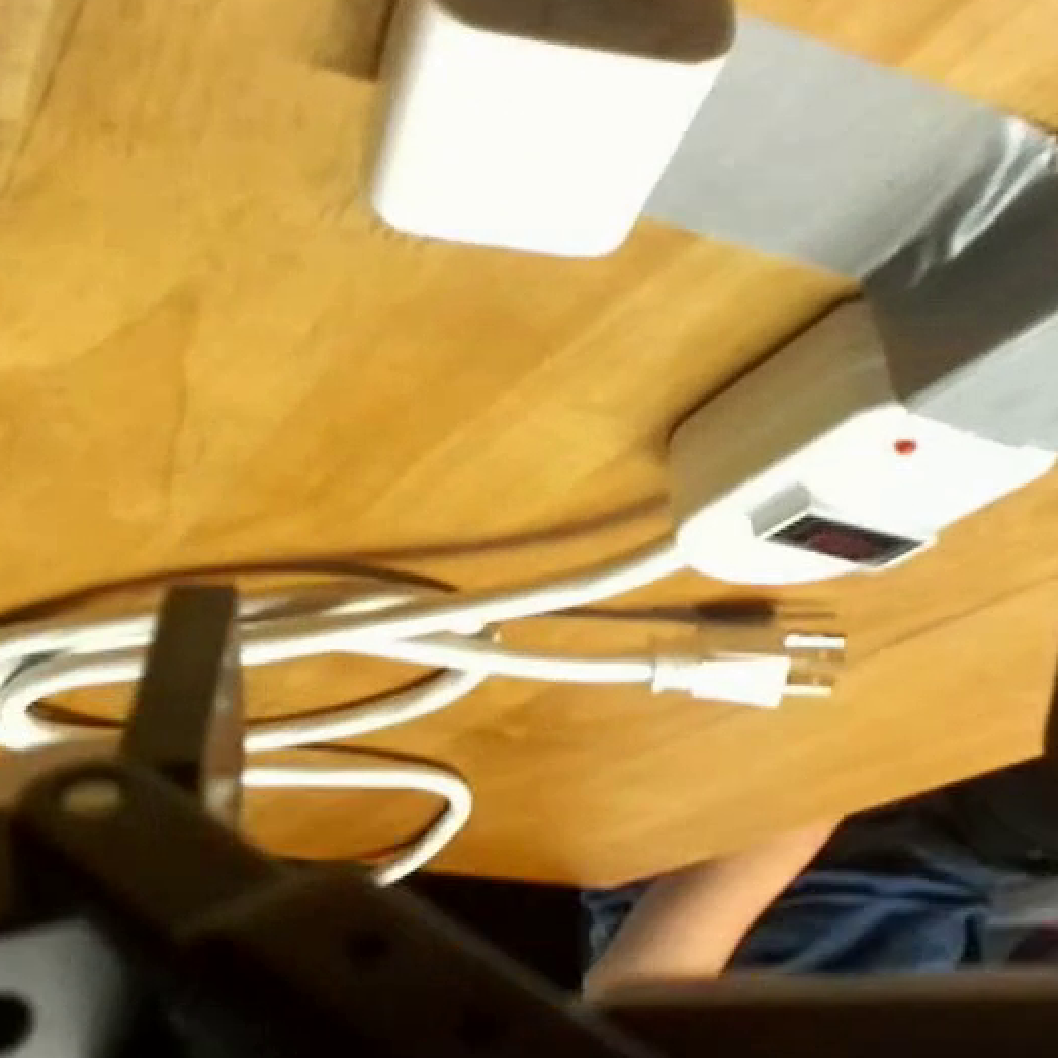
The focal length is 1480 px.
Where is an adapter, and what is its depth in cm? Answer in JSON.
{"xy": [547, 124], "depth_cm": 19.7}
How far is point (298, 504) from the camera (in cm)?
35.7
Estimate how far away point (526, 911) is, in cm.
80.1
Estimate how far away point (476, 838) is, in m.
0.69
